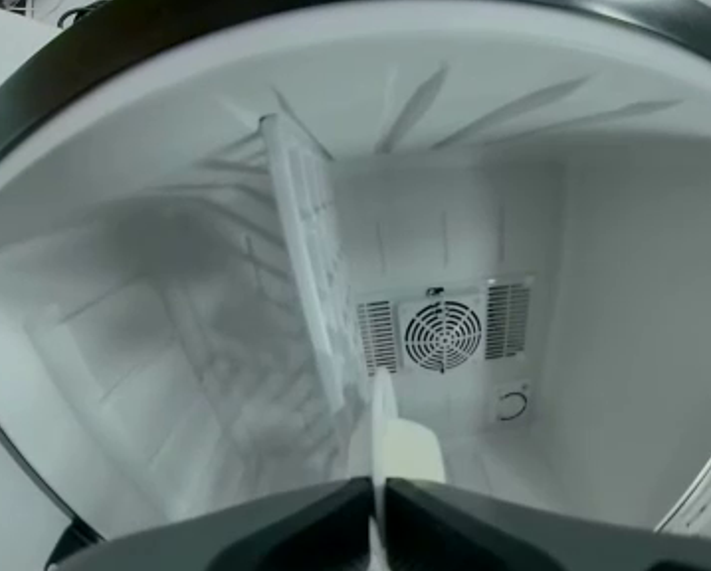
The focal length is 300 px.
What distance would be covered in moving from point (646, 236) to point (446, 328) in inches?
7.43

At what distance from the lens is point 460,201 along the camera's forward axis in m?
0.255

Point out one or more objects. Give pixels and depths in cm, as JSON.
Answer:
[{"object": "fan vent", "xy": [442, 332], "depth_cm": 28.6}]

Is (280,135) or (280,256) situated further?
(280,256)

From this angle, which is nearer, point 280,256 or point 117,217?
point 117,217

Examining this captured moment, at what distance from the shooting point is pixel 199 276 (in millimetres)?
278

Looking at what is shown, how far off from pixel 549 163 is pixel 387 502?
0.969ft

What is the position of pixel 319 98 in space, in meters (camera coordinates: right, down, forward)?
(-0.011, -0.053, 0.080)

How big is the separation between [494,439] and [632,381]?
20.8cm

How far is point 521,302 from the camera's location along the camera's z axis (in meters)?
0.283

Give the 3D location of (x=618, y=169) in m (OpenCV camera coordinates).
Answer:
(0.192, -0.095, 0.173)

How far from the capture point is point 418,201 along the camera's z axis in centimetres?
25.6

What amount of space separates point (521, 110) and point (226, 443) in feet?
1.204

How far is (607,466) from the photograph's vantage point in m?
0.192

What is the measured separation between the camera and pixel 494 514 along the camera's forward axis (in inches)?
2.34

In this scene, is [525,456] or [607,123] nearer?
[607,123]

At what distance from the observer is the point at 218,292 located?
0.285 m

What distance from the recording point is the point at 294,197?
0.098 metres
